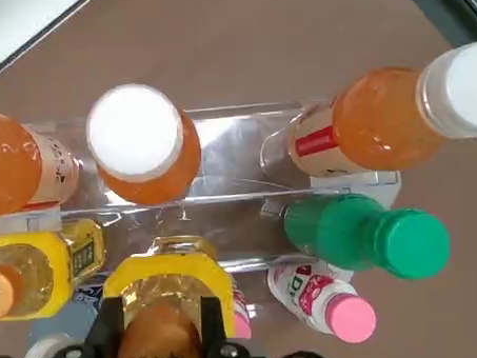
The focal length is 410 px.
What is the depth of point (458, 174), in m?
0.554
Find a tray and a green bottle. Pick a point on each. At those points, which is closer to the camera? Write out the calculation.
Tray: at (238, 155), depth ≈ 36.0 cm
Green bottle: at (364, 233), depth ≈ 28.2 cm
Compare the depths: 28.2 < 36.0
Closer to the camera: green bottle
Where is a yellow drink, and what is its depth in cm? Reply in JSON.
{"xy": [164, 283], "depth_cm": 17.1}
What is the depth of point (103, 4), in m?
0.552
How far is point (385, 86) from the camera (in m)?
0.226
